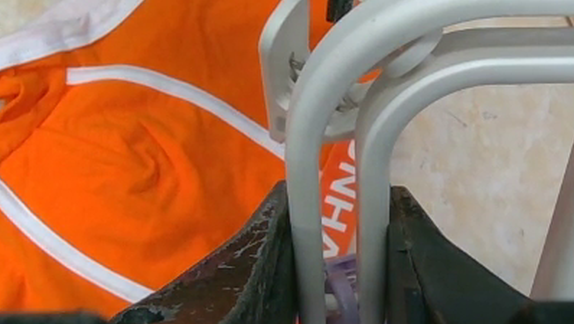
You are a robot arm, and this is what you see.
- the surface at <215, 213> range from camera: 34 cm
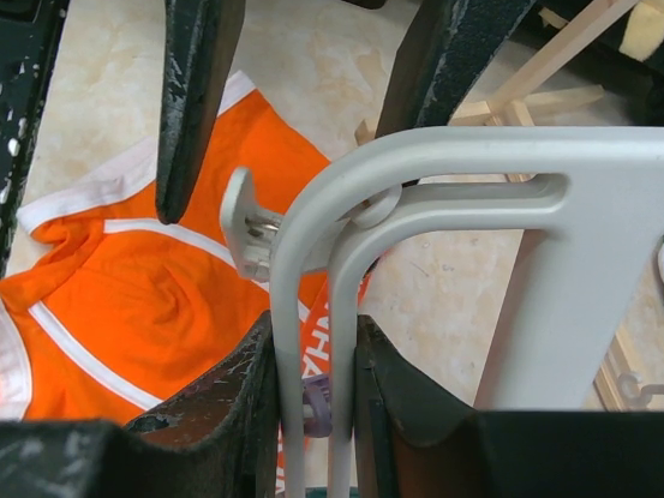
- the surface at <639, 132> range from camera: 10 cm
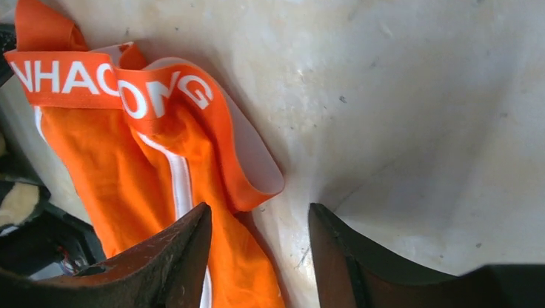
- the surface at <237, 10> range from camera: 13 cm
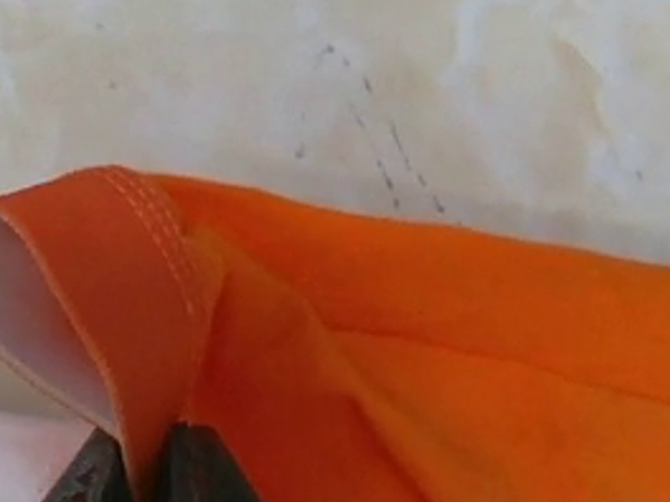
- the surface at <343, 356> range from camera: 19 cm
